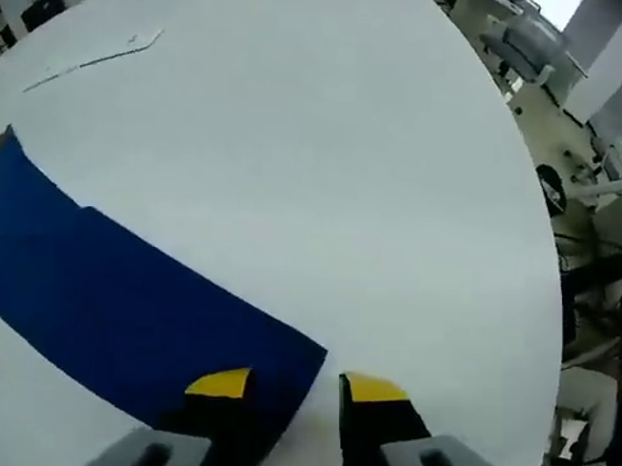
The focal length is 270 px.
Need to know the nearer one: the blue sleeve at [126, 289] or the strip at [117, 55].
the blue sleeve
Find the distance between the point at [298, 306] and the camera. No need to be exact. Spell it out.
five inches
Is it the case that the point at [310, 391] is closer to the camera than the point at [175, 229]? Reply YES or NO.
YES
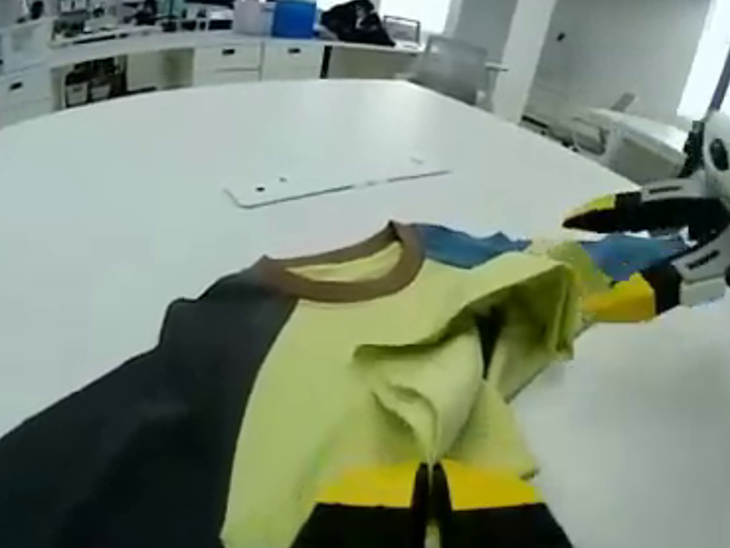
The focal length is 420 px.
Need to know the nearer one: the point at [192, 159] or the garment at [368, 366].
the garment at [368, 366]
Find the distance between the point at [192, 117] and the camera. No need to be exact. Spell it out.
twenty-four inches
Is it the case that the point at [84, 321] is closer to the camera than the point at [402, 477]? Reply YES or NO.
NO
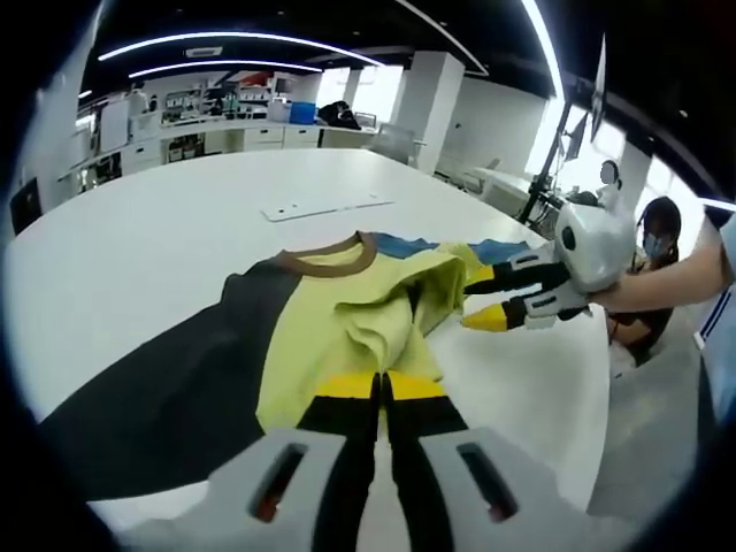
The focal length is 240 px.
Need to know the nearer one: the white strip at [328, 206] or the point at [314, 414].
the point at [314, 414]
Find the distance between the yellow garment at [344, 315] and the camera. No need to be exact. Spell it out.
nine inches
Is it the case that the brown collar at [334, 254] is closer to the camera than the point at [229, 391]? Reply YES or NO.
NO
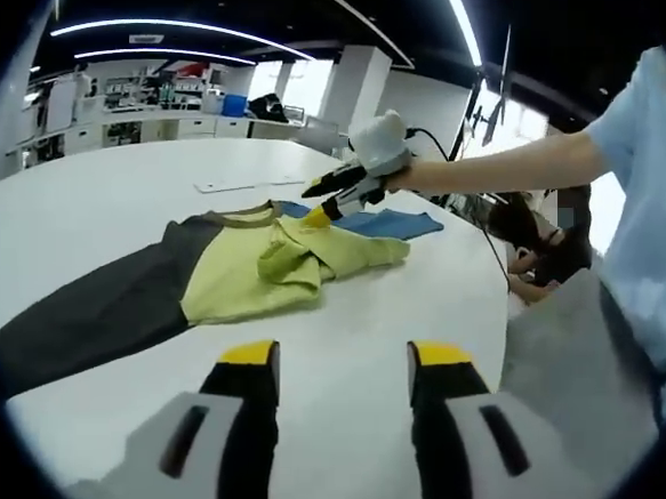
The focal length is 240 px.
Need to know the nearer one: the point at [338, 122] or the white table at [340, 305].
the white table at [340, 305]
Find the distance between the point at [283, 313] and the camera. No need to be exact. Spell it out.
nine inches
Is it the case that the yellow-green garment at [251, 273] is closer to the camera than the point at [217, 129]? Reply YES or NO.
YES
